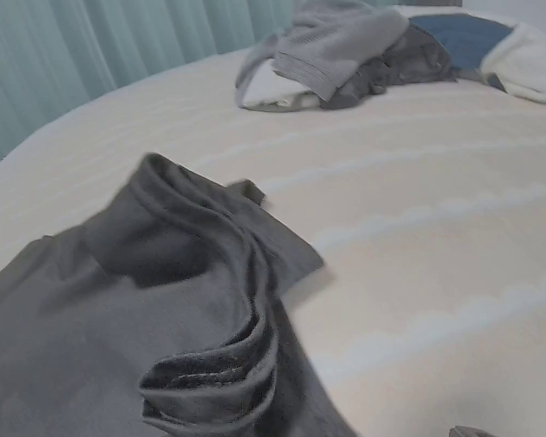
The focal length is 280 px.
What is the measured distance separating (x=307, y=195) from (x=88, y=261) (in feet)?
0.493

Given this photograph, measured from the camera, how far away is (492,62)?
13.20 inches

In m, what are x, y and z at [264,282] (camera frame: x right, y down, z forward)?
(-0.004, 0.027, 0.118)

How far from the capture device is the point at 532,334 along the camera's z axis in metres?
0.089

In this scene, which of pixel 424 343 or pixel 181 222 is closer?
pixel 424 343

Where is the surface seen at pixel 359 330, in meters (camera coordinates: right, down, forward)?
(0.038, 0.049, 0.115)

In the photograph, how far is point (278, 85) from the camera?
0.337 meters

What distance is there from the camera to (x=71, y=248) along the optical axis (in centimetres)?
16.3

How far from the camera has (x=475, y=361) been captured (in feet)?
0.291

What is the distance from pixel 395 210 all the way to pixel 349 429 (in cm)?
13.5

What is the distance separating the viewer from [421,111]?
29.8 centimetres

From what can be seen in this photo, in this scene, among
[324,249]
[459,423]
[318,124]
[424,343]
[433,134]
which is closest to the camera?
[459,423]

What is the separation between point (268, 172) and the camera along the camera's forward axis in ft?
0.788

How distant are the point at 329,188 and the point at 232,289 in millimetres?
115

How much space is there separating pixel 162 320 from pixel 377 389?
10.0 cm

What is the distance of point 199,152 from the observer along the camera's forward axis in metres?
0.307

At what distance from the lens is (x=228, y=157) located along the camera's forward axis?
280 mm

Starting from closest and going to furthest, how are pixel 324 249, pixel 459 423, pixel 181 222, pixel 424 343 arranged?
1. pixel 459 423
2. pixel 424 343
3. pixel 181 222
4. pixel 324 249

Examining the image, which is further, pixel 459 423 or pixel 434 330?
pixel 434 330

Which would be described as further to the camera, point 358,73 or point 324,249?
point 358,73

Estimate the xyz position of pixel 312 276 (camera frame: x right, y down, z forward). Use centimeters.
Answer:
(2.0, 3.0, 14.6)

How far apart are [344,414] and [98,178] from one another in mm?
377

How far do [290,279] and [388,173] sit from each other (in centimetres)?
12.6
